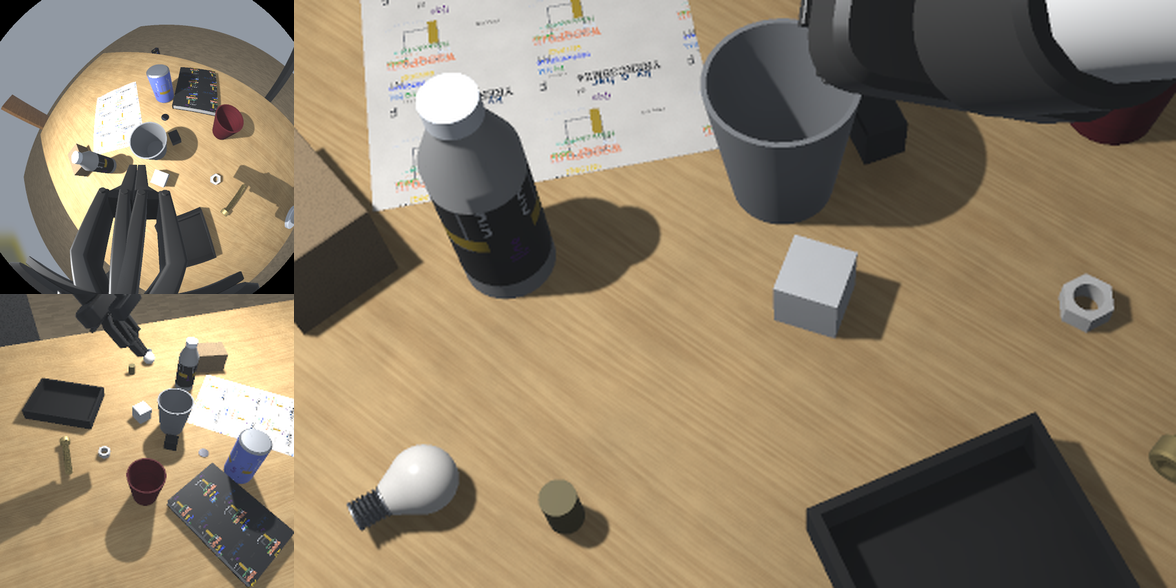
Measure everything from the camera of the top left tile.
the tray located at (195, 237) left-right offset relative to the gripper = 15 cm right
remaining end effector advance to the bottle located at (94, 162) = 13 cm
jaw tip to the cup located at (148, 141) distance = 22 cm
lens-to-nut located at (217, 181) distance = 24 cm
